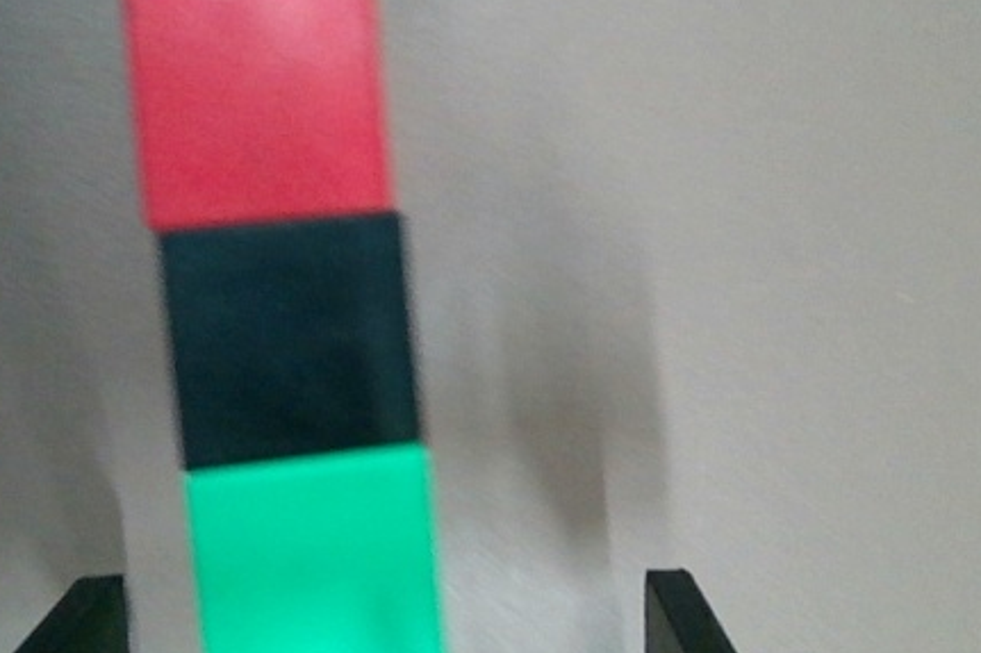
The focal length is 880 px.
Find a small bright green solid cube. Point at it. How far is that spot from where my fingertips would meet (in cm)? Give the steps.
Where the fingertips would meet: pixel (387, 588), depth: about 16.4 cm
Small bright green solid cube: pixel (315, 547), depth: about 12.4 cm
Forward = object depth - fingertip depth = 12.4 - 16.4 = -4.0 cm
Right of the fingertips: about -0.8 cm
Down from the fingertips: about -2.0 cm
Total distance = sqrt(forward^2 + right^2 + down^2) = sqrt((-4.0)^2 + (-0.8)^2 + (-2.0)^2) = 4.5 cm
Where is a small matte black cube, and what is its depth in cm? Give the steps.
Location: (290, 315)
Edge pixels: (171, 351), (409, 327)
Size in pixels = sqrt((409 - 171)^2 + (351 - 327)^2) = 239 px
Actual size: about 3.3 cm
Distance from the camera = focal length * actual size / size in pixels = 880 * 3.3 / 239 = 12.2 cm
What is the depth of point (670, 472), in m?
0.17
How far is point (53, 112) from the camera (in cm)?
15.2
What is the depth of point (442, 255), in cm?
16.3
